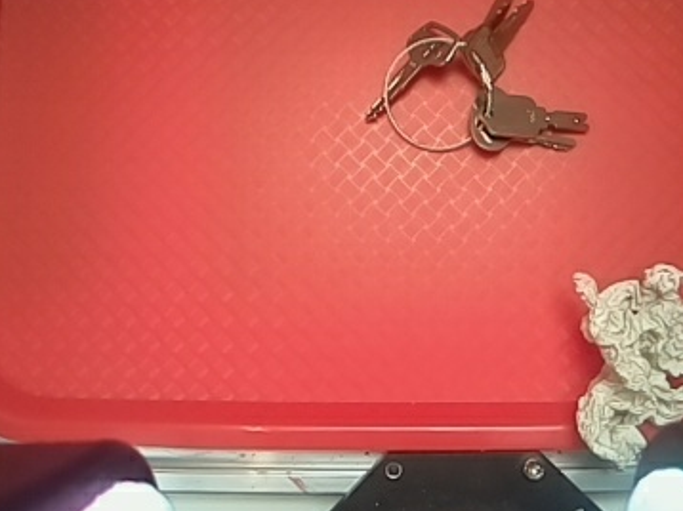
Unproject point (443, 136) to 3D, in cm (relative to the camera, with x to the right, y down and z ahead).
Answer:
(4.8, -5.7, 29.8)

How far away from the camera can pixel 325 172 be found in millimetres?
301

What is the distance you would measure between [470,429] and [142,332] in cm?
15.9

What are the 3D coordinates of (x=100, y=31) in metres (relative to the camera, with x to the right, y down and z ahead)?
(-0.122, -0.113, 0.319)

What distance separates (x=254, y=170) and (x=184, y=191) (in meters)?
0.036

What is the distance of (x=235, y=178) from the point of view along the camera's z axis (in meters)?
0.305

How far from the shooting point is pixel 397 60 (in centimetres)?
30.3

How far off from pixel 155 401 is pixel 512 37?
0.243m

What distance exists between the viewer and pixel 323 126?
30.4 cm

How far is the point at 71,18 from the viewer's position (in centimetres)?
32.1

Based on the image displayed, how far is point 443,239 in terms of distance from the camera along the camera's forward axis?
0.293 metres

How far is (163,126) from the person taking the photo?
12.24 inches

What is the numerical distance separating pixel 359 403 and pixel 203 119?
0.156m

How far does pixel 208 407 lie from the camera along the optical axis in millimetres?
294

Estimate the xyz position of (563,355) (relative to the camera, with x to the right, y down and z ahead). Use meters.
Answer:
(0.102, 0.046, 0.283)

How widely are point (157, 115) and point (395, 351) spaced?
0.163 m

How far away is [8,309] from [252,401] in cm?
12.9

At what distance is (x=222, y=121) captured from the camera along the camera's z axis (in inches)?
12.15
